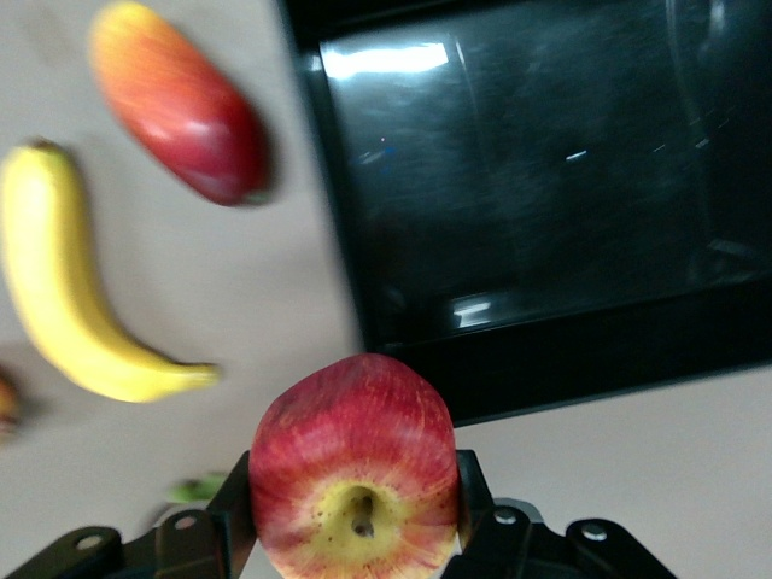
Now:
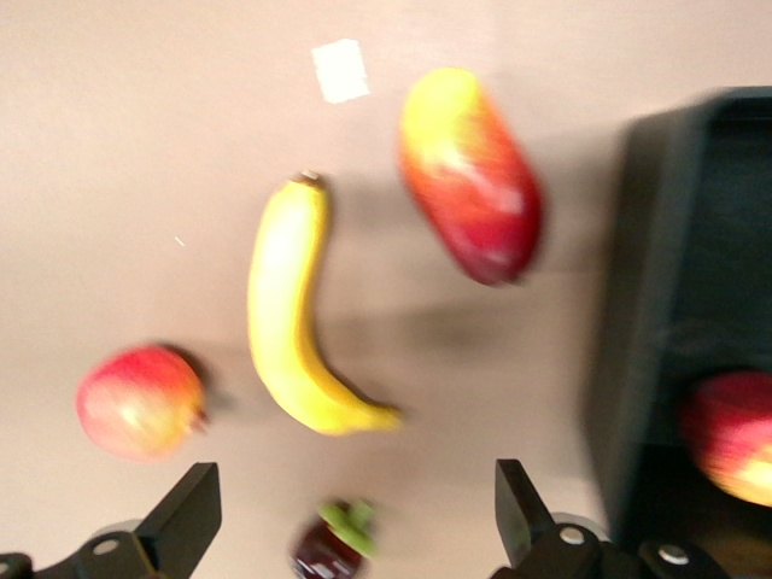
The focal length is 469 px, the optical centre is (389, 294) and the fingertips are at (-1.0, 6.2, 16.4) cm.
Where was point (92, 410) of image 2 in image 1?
out of view
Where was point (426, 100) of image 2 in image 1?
[105, 36]
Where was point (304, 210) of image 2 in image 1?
[39, 175]
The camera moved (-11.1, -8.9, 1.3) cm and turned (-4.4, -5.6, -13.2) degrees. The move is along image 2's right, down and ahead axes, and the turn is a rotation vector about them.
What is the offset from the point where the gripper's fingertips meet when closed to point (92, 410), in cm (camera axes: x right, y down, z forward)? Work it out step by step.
In image 1: out of view, so can't triangulate
Depth ≈ 30.8 cm
Right of the camera ≈ -19.8 cm
Down from the camera ≈ 7.7 cm
From the fingertips = (right, down, depth) - fingertips = (-19.8, 7.7, 30.8) - (-1.0, 6.2, 16.4) = (-18.8, 1.5, 14.4) cm
Between the fingers? no
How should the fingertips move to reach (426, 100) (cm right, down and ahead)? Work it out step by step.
In image 1: (105, 36)
Lens distortion: small
With the camera's turn undone = (105, 36) rotated by (4.4, 5.6, 13.2) degrees = (221, -53)
Disparity in x = 221 - 426 = -205 px
Pixels from centre = 221 - 389 = -168 px
Depth = (focal length · move right - pixels from centre · move ahead) / disparity = (469 · (-11.1) - (-168) · 1.3) / (-205) = (-5205.9 - (-218.4)) / (-205) = -4987.5 / (-205) = 24.3 cm
Right of the camera = (x - centre x) · depth / focal length = (426 - 389) · 24.3 / 469 = 1.9 cm
Down from the camera = (y - centre y) · depth / focal length = (100 - 294) · 24.3 / 469 = -10.1 cm
From the fingertips = (right, down, depth) - fingertips = (1.9, -10.1, 24.3) - (-1.0, 6.2, 16.4) = (2.9, -16.3, 7.9) cm
Between the fingers? no
